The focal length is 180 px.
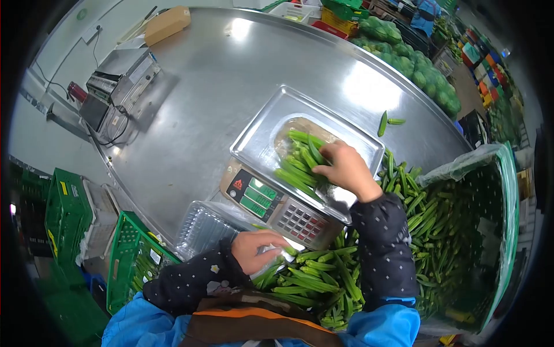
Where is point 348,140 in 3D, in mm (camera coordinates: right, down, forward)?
(179, -77, 431)

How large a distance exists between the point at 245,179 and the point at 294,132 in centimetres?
16.8

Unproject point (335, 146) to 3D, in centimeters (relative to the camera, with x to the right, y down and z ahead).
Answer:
(10.3, -4.2, 31.0)

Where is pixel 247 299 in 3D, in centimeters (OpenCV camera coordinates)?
(-6.8, 28.3, 30.9)

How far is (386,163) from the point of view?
0.533 metres

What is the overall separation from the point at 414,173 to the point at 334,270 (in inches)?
18.08

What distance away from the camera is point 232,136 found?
542mm

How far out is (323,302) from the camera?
0.378 metres

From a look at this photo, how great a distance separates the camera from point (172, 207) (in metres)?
0.486

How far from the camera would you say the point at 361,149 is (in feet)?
1.419

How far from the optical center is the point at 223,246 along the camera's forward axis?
0.264m

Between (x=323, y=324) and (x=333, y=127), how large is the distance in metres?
0.588

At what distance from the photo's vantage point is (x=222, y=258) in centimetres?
24.0

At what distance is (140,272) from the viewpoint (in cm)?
48.1

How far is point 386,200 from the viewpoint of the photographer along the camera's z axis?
23.2 cm

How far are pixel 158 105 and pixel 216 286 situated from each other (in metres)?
0.703

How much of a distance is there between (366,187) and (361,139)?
0.218 m

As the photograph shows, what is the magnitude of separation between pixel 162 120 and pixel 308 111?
54.6 cm
